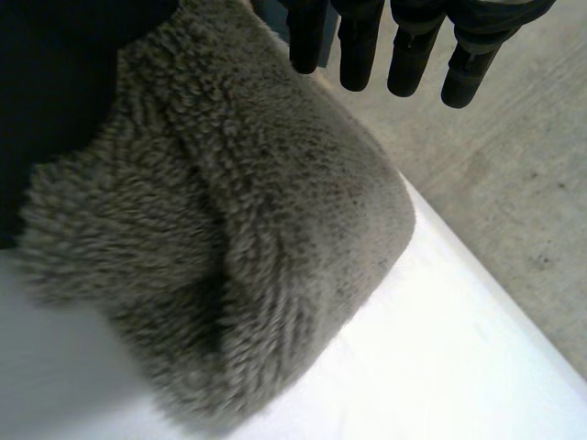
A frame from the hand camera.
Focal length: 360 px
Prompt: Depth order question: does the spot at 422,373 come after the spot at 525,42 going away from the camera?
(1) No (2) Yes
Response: (1)

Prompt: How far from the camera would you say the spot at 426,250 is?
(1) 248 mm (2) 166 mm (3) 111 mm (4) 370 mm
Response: (4)

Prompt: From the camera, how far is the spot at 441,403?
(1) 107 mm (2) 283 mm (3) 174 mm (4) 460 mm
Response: (3)

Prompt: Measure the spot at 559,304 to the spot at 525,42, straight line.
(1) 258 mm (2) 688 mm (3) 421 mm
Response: (3)

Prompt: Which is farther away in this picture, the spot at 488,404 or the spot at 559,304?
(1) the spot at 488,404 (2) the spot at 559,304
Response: (2)

